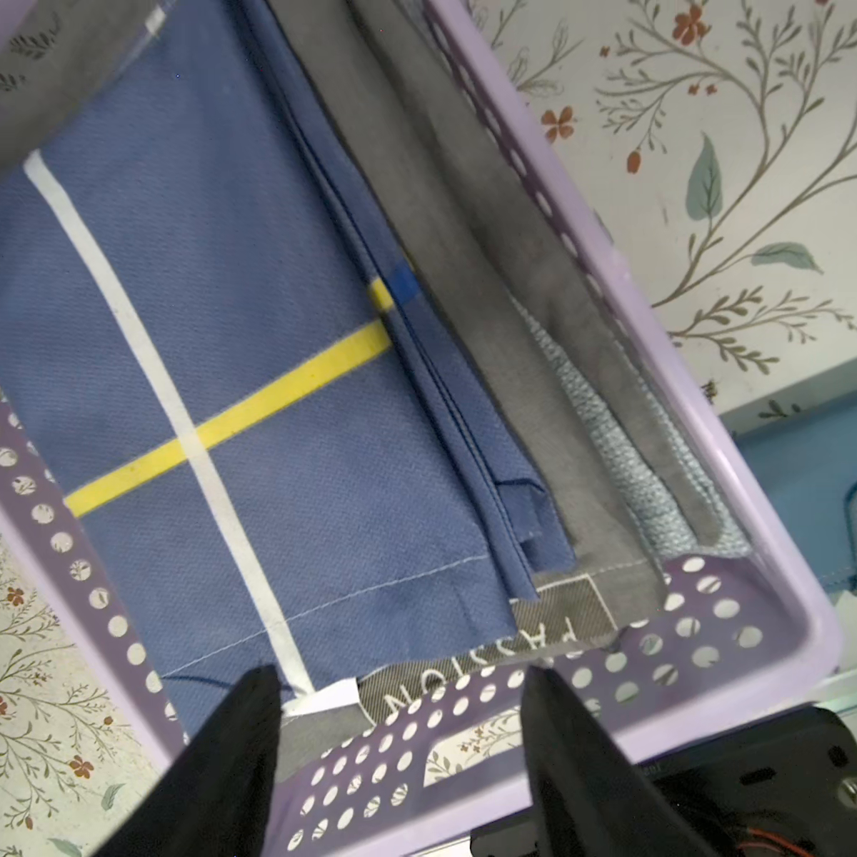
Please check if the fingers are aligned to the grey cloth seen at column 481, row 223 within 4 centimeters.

no

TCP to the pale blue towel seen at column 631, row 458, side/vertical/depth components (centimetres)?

Measured from the fingertips in the gripper frame, the pale blue towel seen at column 631, row 458 lies 7.4 centimeters right, 0.5 centimeters up and 7.9 centimeters forward.

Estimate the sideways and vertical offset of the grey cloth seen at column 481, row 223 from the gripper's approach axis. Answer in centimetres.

To line the gripper up with the grey cloth seen at column 481, row 223 in its own frame, it should move 2.1 centimeters right and 7.3 centimeters up.

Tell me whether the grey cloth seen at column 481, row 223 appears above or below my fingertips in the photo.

The grey cloth seen at column 481, row 223 appears above the fingertips in the photo.

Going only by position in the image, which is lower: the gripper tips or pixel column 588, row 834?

Pixel column 588, row 834 is lower in the image.

